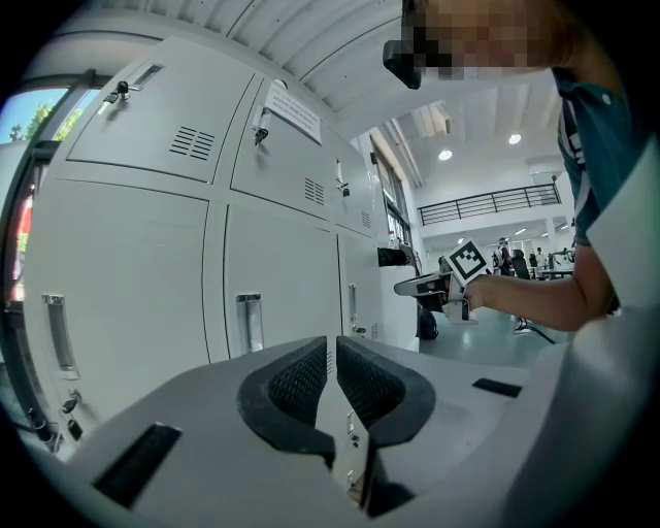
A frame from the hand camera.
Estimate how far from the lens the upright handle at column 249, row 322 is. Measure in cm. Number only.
23
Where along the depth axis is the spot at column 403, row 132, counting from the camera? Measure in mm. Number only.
4069
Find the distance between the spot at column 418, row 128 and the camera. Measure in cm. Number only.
383
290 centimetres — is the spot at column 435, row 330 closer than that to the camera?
yes
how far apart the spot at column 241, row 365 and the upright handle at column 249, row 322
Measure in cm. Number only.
20
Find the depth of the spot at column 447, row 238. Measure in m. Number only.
5.75
